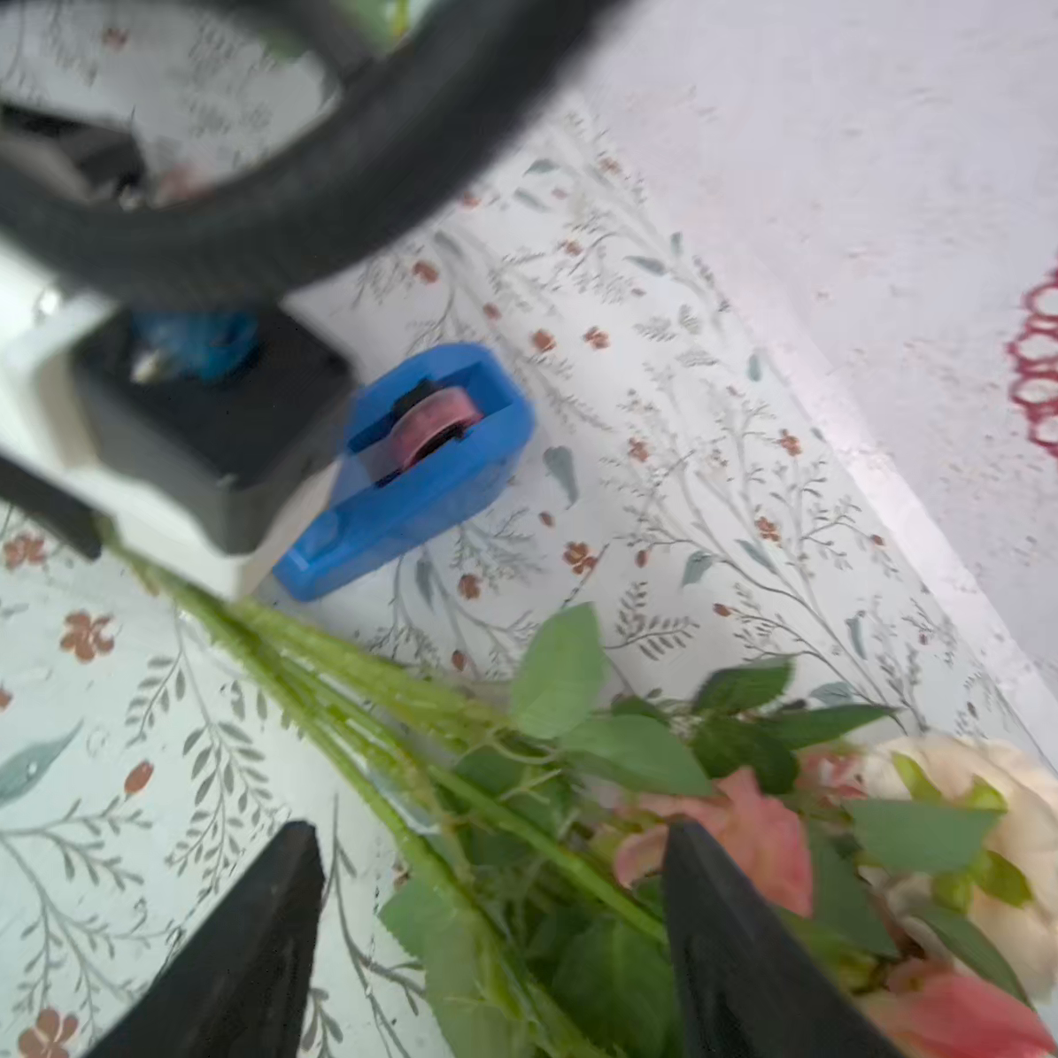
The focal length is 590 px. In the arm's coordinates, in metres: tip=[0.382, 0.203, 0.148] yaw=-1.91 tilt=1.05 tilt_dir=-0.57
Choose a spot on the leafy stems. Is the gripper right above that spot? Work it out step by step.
Leafy stems: pixel (479, 884)
Going straight down, the gripper lands at: (350, 879)
Error right in the image ≈ 0.031 m
Error up in the image ≈ -0.001 m
Image right, in the arm's axes = (cos(yaw), sin(yaw)) = (cos(-1.91), sin(-1.91)) = (-0.333, -0.943)
Image up, in the arm's axes = (-sin(yaw), cos(yaw)) = (0.943, -0.333)
Move = error right × image right + error up × image up = 0.031 × (-0.333, -0.943) + (-0.001) × (0.943, -0.333) = (-0.011, -0.029) m
Target = tip + move = (0.382, 0.203) + (-0.011, -0.029) = (0.371, 0.174) m
Distance to move = √((-0.011)² + (-0.029)²) = 0.031 m
Lined up (within 0.02 m)? 0.031 ≥ 0.02, so no
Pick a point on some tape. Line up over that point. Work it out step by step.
Tape: pixel (424, 470)
Going straight down, the gripper lands at: (350, 879)
Error right in the image ≈ 0.004 m
Error up in the image ≈ 0.130 m
Image right, in the arm's axes = (cos(yaw), sin(yaw)) = (cos(-1.91), sin(-1.91)) = (-0.333, -0.943)
Image up, in the arm's axes = (-sin(yaw), cos(yaw)) = (0.943, -0.333)
Move = error right × image right + error up × image up = 0.004 × (-0.333, -0.943) + 0.130 × (0.943, -0.333) = (0.121, -0.047) m
Target = tip + move = (0.382, 0.203) + (0.121, -0.047) = (0.503, 0.156) m
Distance to move = √(0.121² + (-0.047)²) = 0.130 m
Already lined up (within 0.02 m)? 0.130 ≥ 0.02, so no
